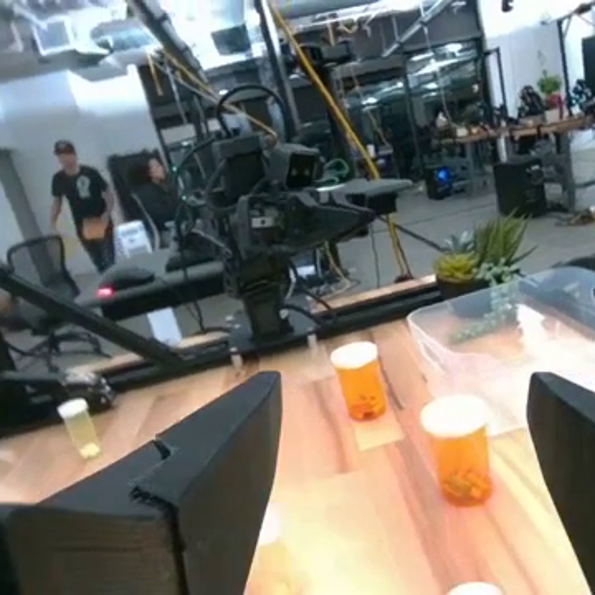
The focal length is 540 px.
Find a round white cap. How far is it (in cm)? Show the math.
Pixel: (455, 414)
Edges: (420, 416), (488, 416)
Size in the image = 488 - 420 = 68 px
Physical size ≈ 4.7 cm
Distance from the camera = focal length × physical size / size in the image = 540 × 4.7 / 68 = 37.3 cm
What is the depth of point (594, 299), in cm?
54.5
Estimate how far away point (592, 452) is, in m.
0.082
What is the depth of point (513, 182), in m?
5.146
